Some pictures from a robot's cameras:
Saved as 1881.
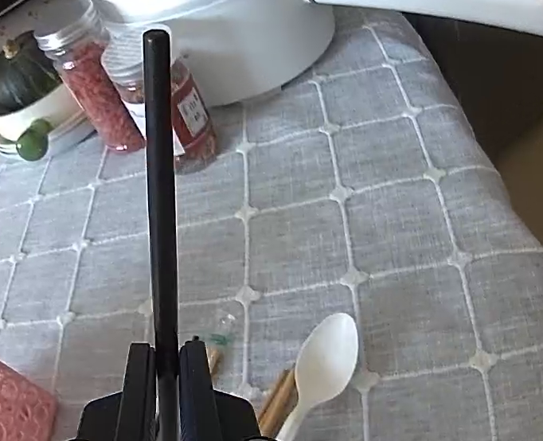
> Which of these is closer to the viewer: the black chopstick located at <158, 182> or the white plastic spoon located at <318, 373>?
The black chopstick.
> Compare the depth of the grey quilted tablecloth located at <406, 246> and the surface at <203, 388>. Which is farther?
The grey quilted tablecloth located at <406, 246>.
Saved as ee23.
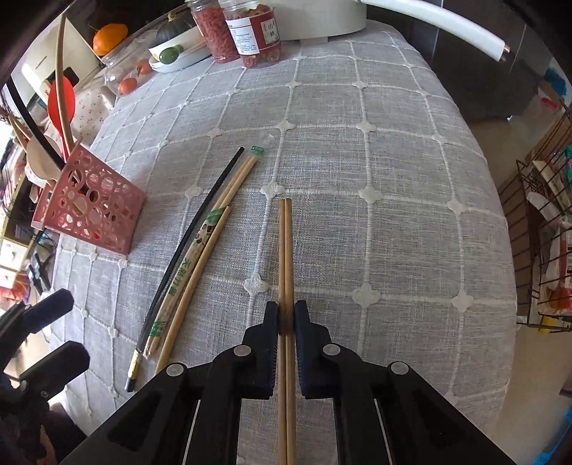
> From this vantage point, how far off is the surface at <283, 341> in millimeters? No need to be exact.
113 mm.
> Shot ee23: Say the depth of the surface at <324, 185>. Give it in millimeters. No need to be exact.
153 mm.
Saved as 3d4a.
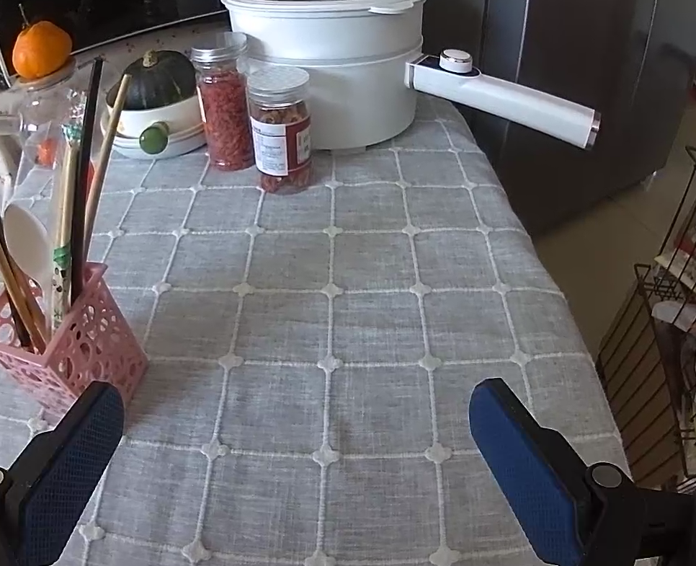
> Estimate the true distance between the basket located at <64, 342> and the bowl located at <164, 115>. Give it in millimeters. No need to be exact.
315 mm.
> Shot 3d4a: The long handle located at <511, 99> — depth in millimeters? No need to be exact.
390 mm.
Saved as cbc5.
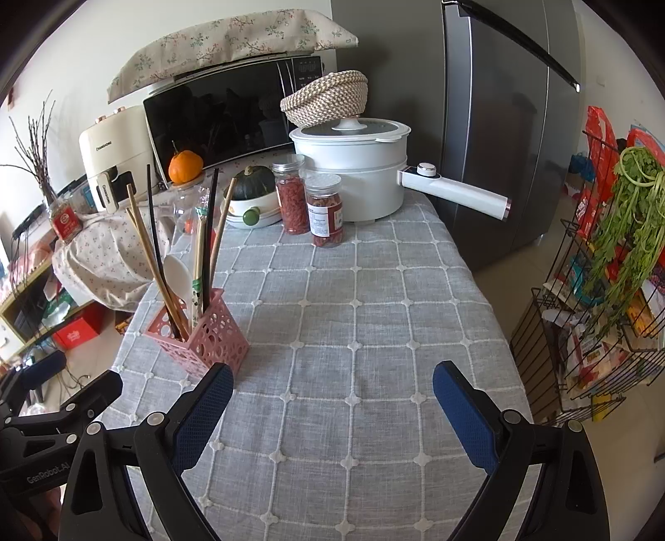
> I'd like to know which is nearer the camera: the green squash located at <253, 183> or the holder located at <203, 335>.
The holder.
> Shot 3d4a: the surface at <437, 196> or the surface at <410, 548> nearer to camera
The surface at <410, 548>.
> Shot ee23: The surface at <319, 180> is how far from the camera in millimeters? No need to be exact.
155 mm.
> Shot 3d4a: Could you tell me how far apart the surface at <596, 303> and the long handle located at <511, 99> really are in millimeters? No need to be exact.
508 mm.
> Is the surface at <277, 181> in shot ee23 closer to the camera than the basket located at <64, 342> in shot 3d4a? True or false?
True.
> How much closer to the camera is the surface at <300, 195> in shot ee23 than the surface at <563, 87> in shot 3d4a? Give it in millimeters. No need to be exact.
405 mm.
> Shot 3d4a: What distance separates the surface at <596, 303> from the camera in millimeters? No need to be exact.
736 mm.
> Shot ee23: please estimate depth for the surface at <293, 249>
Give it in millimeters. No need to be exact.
145 mm.
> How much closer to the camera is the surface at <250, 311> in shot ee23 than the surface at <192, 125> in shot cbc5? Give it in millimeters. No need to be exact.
297 mm.
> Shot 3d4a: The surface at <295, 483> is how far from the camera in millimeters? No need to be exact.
251 mm.
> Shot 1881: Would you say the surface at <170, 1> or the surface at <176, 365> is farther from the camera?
The surface at <170, 1>.
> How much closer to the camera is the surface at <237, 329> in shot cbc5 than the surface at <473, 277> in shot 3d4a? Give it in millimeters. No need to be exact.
81 mm.
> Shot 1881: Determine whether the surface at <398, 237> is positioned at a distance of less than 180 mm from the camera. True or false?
False.
